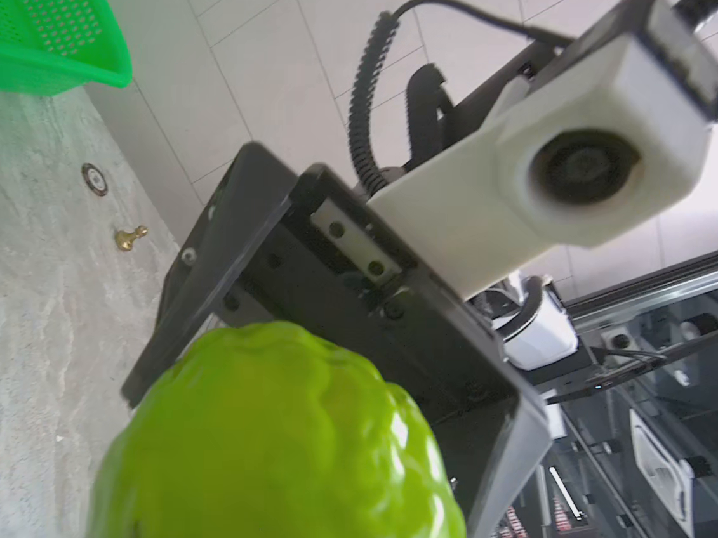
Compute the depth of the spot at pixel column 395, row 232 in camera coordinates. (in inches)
Somewhere near 5.9in.

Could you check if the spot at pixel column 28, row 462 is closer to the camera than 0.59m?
yes

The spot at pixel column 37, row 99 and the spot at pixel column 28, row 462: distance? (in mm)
Around 375mm, point to point.

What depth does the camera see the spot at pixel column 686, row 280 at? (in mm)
About 762mm.

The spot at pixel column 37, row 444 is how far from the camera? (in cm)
The depth is 27.7cm.

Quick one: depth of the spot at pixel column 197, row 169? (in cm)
Looks like 65.8cm.

